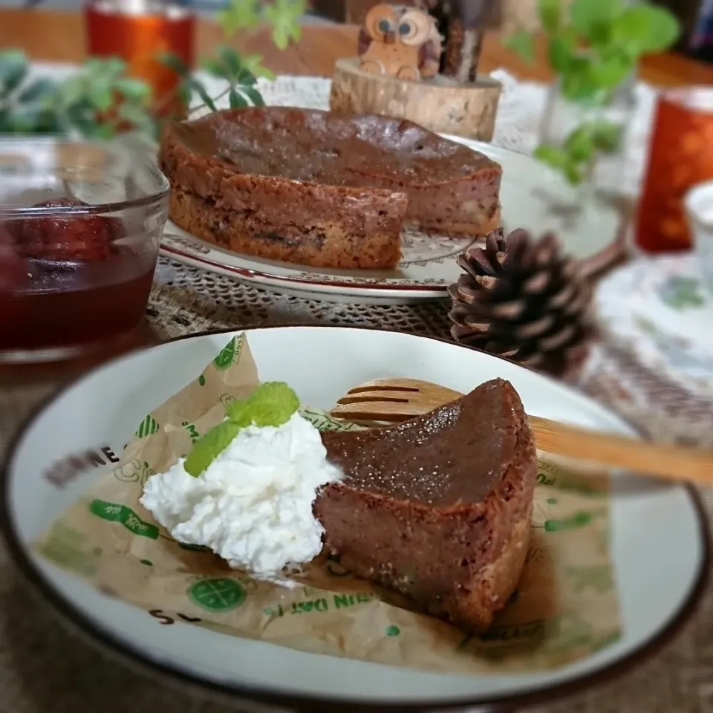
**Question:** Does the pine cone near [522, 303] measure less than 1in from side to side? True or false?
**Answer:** false

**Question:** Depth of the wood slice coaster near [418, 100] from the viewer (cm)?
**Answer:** 59.8cm

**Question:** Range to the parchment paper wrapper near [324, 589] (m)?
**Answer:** 0.354m

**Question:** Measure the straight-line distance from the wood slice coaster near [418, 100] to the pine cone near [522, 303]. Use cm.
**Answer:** 23.9cm

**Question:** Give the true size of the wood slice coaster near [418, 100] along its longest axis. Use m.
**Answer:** 0.084m

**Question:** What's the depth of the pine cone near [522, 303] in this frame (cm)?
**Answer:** 38.8cm

